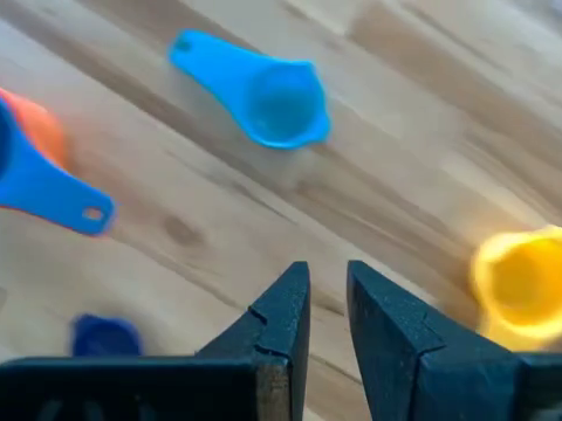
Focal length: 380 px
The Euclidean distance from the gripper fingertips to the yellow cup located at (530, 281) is 26 centimetres.
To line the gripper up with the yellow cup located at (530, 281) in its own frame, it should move 18 centimetres right and 10 centimetres down.
